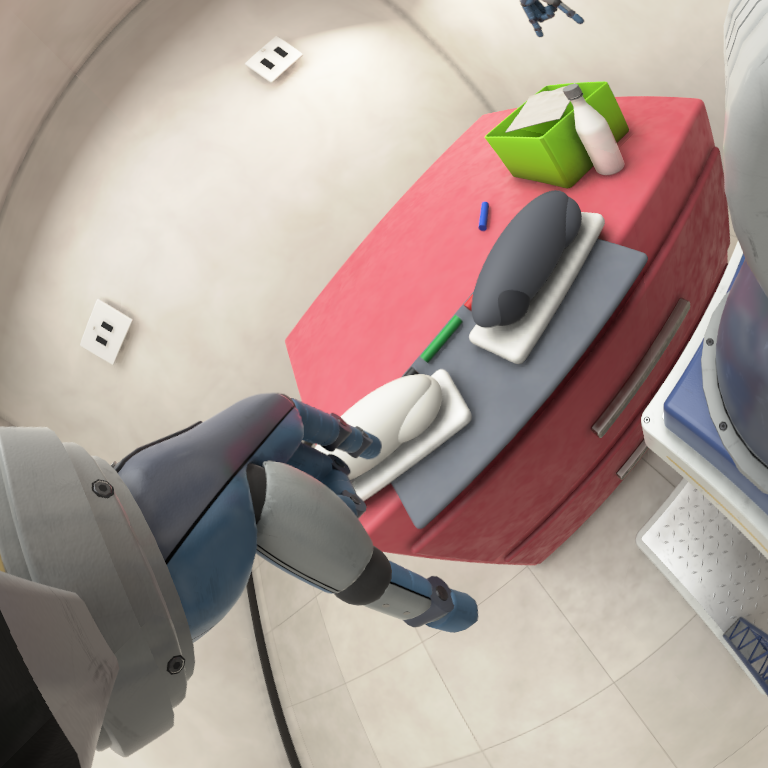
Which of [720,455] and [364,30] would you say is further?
[364,30]

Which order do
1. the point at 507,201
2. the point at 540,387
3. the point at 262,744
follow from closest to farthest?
1. the point at 540,387
2. the point at 507,201
3. the point at 262,744

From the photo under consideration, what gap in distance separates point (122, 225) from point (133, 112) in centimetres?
58.2

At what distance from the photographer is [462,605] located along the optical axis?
96mm

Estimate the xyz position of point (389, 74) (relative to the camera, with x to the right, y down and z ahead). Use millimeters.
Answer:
(29, -1616, 1259)

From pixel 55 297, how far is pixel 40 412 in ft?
2.624

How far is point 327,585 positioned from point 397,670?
1420 mm

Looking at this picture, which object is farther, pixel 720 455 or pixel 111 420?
pixel 111 420

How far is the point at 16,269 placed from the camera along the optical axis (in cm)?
97.4

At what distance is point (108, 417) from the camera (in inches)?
63.22

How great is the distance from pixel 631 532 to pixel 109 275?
239.3 cm

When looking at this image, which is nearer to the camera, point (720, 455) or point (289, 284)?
point (720, 455)

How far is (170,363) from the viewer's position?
1.636 metres

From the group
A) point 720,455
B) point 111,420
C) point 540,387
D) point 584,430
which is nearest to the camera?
point 720,455

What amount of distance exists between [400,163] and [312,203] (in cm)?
52.4

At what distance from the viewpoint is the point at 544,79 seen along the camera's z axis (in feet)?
3.353

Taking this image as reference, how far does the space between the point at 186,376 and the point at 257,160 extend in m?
1.217

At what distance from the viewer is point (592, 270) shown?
0.353 meters

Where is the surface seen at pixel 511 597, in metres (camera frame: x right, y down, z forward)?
(0.415, 0.694, 0.903)

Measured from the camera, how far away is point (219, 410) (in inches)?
74.45

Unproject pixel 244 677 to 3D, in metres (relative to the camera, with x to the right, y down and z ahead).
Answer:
(-0.802, 1.688, 1.325)

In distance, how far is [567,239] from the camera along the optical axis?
13.72 inches

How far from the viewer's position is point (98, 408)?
1.553m
